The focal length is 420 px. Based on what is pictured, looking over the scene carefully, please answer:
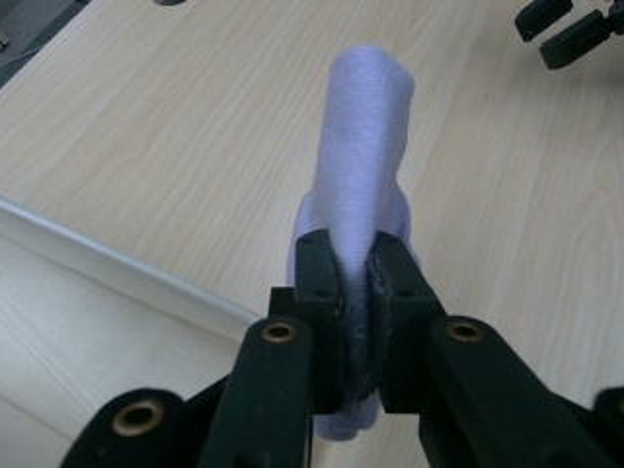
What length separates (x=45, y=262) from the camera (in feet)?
1.010

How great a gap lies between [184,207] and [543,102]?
30.9 centimetres

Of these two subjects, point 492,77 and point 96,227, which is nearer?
point 96,227

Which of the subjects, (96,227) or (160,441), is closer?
(160,441)

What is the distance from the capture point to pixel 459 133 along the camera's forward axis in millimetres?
346

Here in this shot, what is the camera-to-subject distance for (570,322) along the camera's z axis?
26.9cm

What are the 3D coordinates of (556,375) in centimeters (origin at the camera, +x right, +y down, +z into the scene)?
(14.8, 8.6, 25.4)

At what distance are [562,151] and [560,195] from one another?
0.141ft

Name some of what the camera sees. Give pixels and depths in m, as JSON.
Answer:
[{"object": "white box", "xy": [45, 322], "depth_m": 0.288}]

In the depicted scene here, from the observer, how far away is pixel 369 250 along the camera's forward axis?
0.097 metres

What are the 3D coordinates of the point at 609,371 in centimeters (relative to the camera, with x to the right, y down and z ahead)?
(17.9, 8.3, 25.3)

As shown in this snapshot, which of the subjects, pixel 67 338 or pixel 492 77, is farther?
pixel 492 77

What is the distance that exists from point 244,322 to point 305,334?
127mm

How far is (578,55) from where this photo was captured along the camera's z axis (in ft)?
0.980

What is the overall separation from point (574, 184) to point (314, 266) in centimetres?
30.5

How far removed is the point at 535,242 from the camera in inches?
11.65

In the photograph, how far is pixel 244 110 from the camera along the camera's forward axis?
374 mm

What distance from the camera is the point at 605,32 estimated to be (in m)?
0.289
